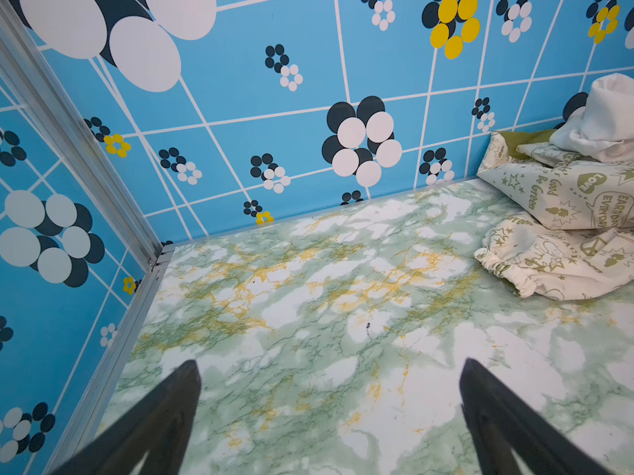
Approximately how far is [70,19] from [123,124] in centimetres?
13.4

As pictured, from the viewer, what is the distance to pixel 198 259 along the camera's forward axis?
0.513 metres

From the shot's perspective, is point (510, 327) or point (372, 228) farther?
point (372, 228)

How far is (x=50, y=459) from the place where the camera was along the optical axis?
13.61 inches

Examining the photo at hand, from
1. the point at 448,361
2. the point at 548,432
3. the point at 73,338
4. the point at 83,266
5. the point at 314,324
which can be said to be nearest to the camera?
the point at 548,432

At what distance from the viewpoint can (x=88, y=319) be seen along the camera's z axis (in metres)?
0.425

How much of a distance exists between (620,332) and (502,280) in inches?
4.58

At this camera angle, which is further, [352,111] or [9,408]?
[352,111]

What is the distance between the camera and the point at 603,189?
0.317 meters

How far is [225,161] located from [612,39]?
2.509 feet

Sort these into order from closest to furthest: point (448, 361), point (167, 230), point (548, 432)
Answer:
point (548, 432) < point (448, 361) < point (167, 230)

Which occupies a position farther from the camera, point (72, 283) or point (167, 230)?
point (167, 230)

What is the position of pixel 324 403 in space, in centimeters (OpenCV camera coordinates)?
(0.9, 16.5, 29.4)

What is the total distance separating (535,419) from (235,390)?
32.1 cm

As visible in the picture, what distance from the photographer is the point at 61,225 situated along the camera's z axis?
1.328 ft

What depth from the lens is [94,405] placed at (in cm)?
36.2

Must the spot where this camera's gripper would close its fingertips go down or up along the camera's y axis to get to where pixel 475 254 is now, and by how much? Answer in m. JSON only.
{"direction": "up", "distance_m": 0.023}

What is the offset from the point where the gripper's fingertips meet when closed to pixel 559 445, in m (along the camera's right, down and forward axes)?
(0.052, -0.002, -0.036)

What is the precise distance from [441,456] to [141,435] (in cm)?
26.9

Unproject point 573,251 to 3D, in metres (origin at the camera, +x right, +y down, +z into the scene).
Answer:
(0.340, 0.017, 0.341)

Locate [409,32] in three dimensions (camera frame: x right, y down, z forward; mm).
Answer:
(154, -320, 420)

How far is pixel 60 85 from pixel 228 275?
0.368 m

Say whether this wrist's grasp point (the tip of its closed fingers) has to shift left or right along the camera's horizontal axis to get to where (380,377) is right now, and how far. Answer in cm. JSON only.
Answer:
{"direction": "right", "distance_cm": 6.8}

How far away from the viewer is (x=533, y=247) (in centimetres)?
33.9

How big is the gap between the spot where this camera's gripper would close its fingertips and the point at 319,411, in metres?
0.229

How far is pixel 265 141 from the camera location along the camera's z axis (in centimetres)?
49.5

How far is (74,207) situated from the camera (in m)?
0.432
